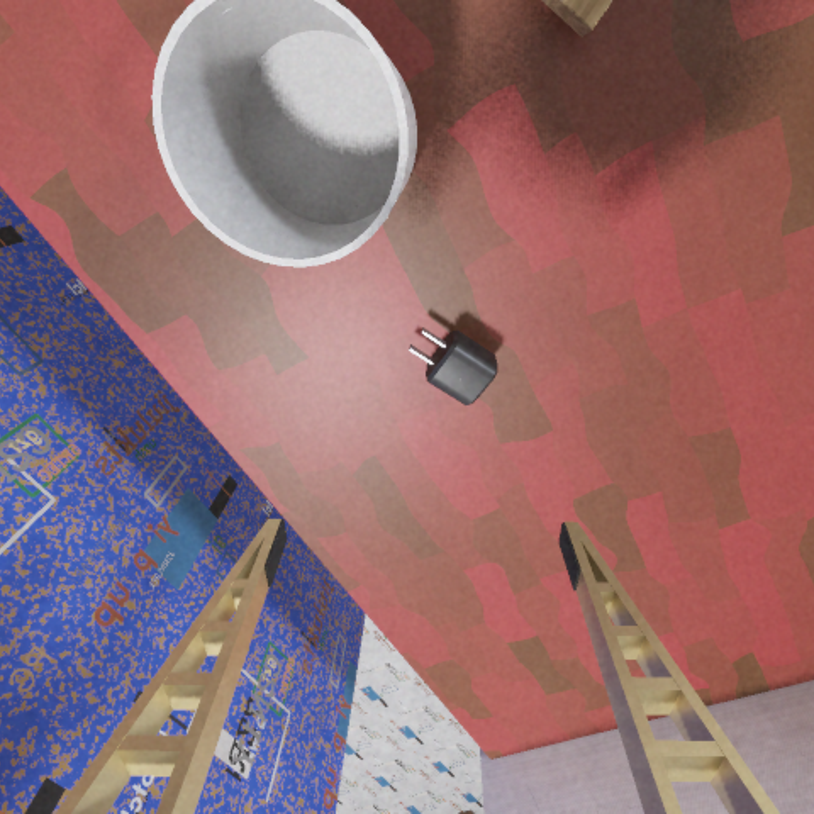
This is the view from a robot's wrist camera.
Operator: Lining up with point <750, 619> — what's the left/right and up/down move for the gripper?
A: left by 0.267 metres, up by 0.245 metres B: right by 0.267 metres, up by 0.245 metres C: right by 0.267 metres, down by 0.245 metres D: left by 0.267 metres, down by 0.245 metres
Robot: C
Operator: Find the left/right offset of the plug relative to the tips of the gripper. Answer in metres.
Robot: right by 0.019 metres
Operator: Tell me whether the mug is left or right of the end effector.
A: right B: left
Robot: B
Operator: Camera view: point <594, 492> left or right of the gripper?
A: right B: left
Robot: A
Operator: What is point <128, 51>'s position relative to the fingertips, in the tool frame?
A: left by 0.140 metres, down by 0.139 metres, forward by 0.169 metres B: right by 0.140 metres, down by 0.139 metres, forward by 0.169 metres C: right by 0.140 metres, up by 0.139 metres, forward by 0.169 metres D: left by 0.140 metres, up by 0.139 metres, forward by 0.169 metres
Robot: D
